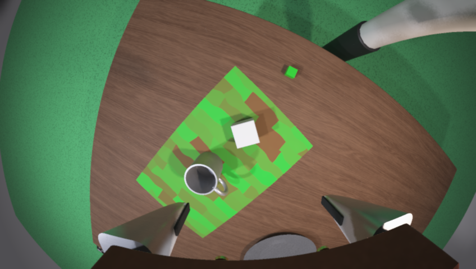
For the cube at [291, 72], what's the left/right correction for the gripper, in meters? About 0.106 meters to the right, I think.
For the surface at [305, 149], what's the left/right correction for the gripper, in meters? About 0.156 meters to the right, I think.
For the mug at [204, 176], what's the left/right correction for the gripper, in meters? About 0.101 meters to the left, I think.
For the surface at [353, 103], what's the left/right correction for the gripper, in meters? About 0.289 meters to the right, I think.
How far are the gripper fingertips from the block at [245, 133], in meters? 0.282 meters in a straight line.
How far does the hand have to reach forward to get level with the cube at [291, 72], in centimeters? About 29.7 centimeters.
